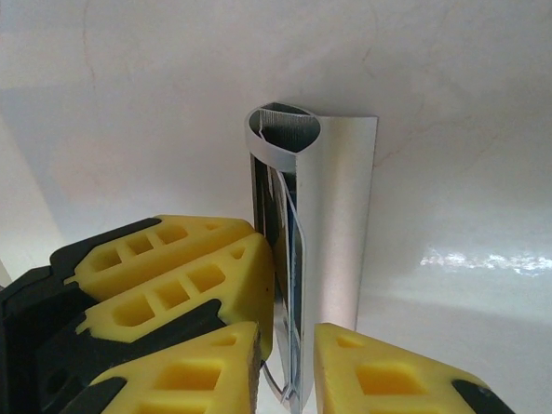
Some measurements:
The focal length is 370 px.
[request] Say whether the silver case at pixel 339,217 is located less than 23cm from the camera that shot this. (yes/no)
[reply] Yes.
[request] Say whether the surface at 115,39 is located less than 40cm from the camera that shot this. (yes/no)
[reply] Yes.
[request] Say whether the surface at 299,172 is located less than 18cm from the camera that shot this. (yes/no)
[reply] Yes.
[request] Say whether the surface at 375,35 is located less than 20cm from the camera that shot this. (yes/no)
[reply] Yes.
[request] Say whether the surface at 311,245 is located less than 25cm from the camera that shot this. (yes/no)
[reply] Yes.
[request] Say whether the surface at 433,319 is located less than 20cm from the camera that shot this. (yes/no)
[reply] Yes.
